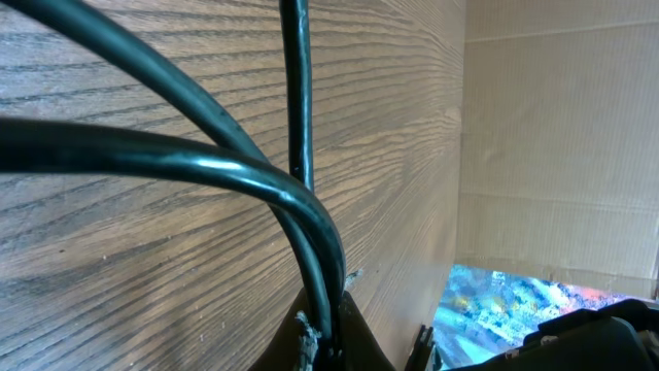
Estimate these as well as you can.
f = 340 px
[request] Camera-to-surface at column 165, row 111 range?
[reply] 12.4 cm
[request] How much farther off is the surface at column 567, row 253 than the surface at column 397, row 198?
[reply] 41.0 cm
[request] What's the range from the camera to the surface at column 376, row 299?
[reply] 35.9 cm
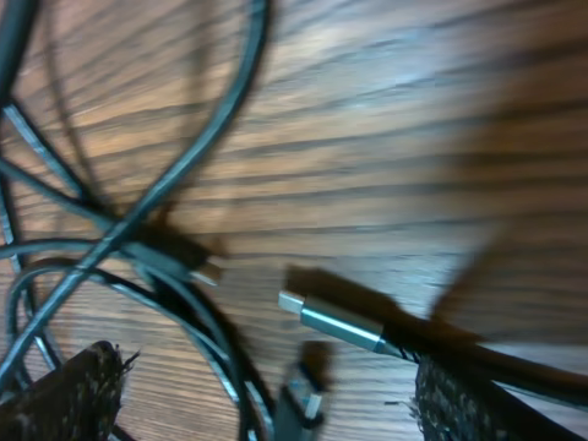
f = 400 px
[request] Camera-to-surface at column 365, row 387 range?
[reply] 11.8 cm
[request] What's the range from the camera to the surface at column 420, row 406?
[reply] 9.9 cm
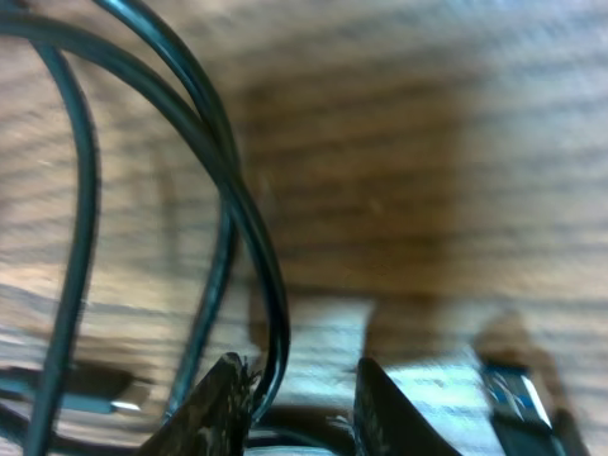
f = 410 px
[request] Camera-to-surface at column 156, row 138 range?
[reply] 9.6 cm
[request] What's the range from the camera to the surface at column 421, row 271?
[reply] 9.2 cm
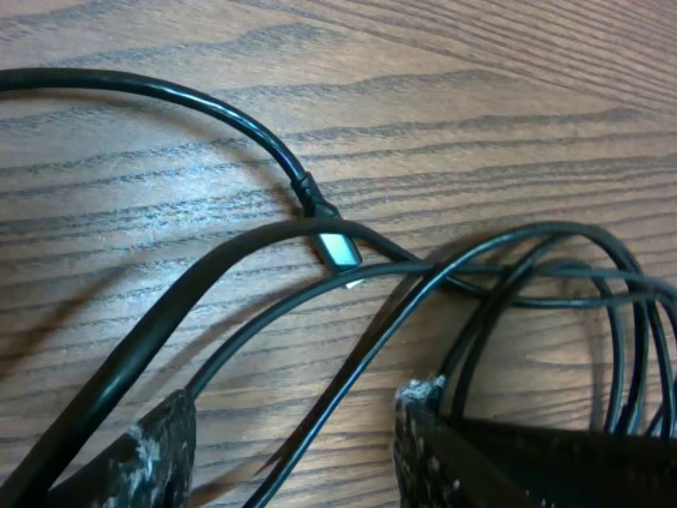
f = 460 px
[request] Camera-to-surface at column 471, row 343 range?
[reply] 18.4 cm
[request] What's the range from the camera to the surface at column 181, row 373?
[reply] 12.9 cm
